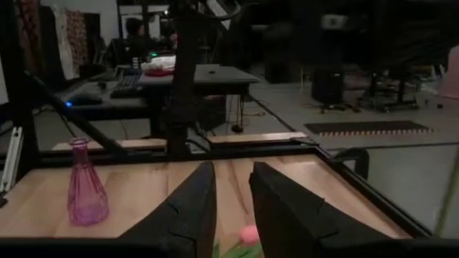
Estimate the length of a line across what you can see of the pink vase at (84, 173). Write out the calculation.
True size ≈ 15.2 cm
Edges: (80, 138), (90, 225)
Apparent size = √((90 − 80)² + (225 − 138)²) = 88 px
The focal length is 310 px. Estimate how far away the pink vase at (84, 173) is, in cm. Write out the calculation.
Distance from the camera = focal length × true size / apparent size = 310 × 15.2 / 88 = 53.5 cm
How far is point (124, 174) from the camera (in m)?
0.706
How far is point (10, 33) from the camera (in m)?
0.651
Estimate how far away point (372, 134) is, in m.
3.339
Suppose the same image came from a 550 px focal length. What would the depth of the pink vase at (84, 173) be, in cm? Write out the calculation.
Distance from the camera = focal length × true size / apparent size = 550 × 15.2 / 88 = 95.0 cm
